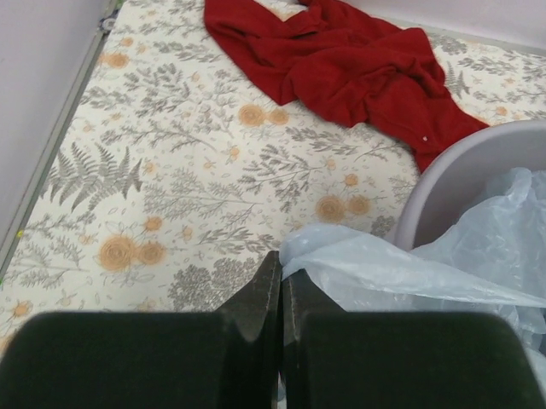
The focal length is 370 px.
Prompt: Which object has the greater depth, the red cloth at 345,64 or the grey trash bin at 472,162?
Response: red cloth

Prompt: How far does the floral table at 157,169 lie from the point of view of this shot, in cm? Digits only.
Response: 50.2

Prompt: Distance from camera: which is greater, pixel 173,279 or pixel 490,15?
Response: pixel 490,15

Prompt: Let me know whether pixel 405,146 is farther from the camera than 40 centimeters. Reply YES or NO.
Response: YES

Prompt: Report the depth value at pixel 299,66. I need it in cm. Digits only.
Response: 51.4

